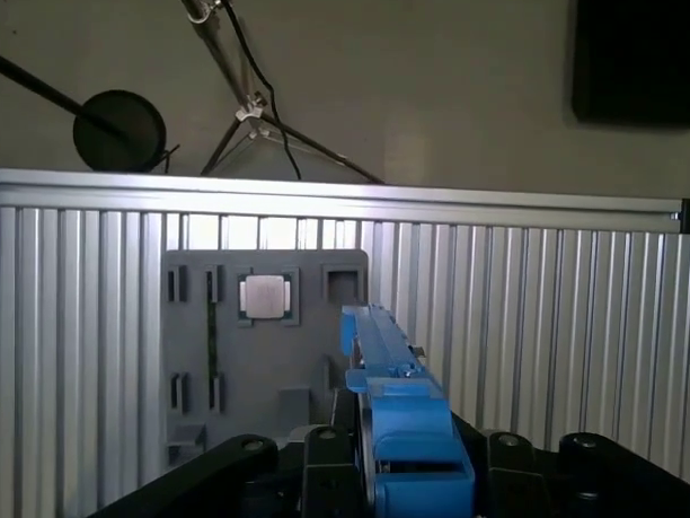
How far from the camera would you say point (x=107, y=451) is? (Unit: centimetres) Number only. 43.7
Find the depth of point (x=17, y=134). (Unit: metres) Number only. 1.204
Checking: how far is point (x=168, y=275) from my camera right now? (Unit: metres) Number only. 0.428
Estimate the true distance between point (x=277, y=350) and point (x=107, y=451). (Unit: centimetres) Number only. 19.6
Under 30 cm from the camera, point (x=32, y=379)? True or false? false
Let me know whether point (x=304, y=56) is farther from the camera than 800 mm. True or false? true
